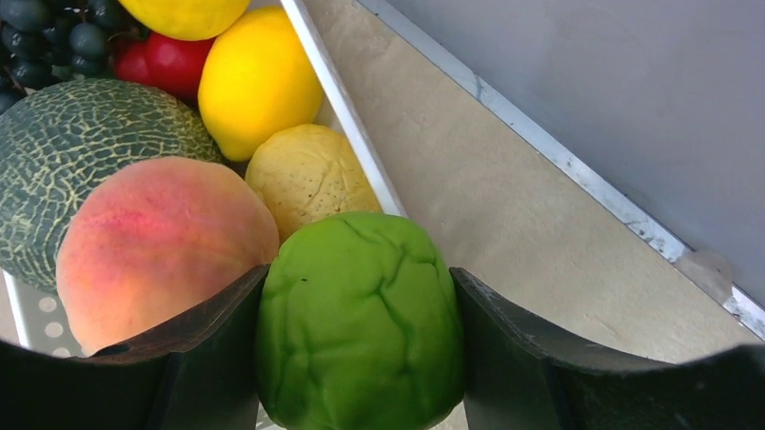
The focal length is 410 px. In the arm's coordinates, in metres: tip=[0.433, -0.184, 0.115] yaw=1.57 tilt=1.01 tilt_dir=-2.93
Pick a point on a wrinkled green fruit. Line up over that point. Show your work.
Wrinkled green fruit: pixel (359, 325)
Spot straight below the gripper: (364, 280)
Offset right in the picture ~ 0.015 m
Offset up in the picture ~ -0.010 m
Picture right, in the arm's axes = (cos(yaw), sin(yaw)) = (cos(1.57), sin(1.57)) = (0.001, 1.000)
Picture up, in the arm's axes = (-sin(yaw), cos(yaw)) = (-1.000, 0.001)
Move = offset right * picture right + offset up * picture up = 0.015 * (0.001, 1.000) + (-0.010) * (-1.000, 0.001) = (0.010, 0.015) m
New position = tip + move = (0.433, -0.184) + (0.010, 0.015) = (0.443, -0.169) m
Distance to move = sqrt(0.010**2 + 0.015**2) = 0.018 m
Lined up already (within 0.02 m)? 0.018 < 0.02, so yes
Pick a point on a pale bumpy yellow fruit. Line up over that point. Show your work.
Pale bumpy yellow fruit: pixel (309, 173)
Spot straight below the gripper: (364, 280)
Offset right in the picture ~ -0.037 m
Offset up in the picture ~ 0.049 m
Picture right, in the arm's axes = (cos(yaw), sin(yaw)) = (cos(1.57), sin(1.57)) = (0.001, 1.000)
Picture up, in the arm's axes = (-sin(yaw), cos(yaw)) = (-1.000, 0.001)
Move = offset right * picture right + offset up * picture up = -0.037 * (0.001, 1.000) + 0.049 * (-1.000, 0.001) = (-0.049, -0.037) m
New position = tip + move = (0.433, -0.184) + (-0.049, -0.037) = (0.384, -0.221) m
Distance to move = sqrt((-0.049)**2 + (-0.037)**2) = 0.061 m
Lined up already (within 0.02 m)? 0.061 >= 0.02, so no
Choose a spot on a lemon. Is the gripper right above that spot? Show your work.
Lemon: pixel (258, 79)
Spot straight below the gripper: (364, 280)
Offset right in the picture ~ -0.064 m
Offset up in the picture ~ 0.099 m
Picture right, in the arm's axes = (cos(yaw), sin(yaw)) = (cos(1.57), sin(1.57)) = (0.001, 1.000)
Picture up, in the arm's axes = (-sin(yaw), cos(yaw)) = (-1.000, 0.001)
Move = offset right * picture right + offset up * picture up = -0.064 * (0.001, 1.000) + 0.099 * (-1.000, 0.001) = (-0.099, -0.064) m
New position = tip + move = (0.433, -0.184) + (-0.099, -0.064) = (0.334, -0.248) m
Distance to move = sqrt((-0.099)**2 + (-0.064)**2) = 0.118 m
Lined up (within 0.02 m)? 0.118 >= 0.02, so no
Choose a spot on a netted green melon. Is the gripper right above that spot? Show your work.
Netted green melon: pixel (63, 164)
Spot straight below the gripper: (364, 280)
Offset right in the picture ~ -0.124 m
Offset up in the picture ~ 0.048 m
Picture right, in the arm's axes = (cos(yaw), sin(yaw)) = (cos(1.57), sin(1.57)) = (0.001, 1.000)
Picture up, in the arm's axes = (-sin(yaw), cos(yaw)) = (-1.000, 0.001)
Move = offset right * picture right + offset up * picture up = -0.124 * (0.001, 1.000) + 0.048 * (-1.000, 0.001) = (-0.048, -0.124) m
New position = tip + move = (0.433, -0.184) + (-0.048, -0.124) = (0.385, -0.308) m
Distance to move = sqrt((-0.048)**2 + (-0.124)**2) = 0.133 m
Lined up (within 0.02 m)? 0.133 >= 0.02, so no
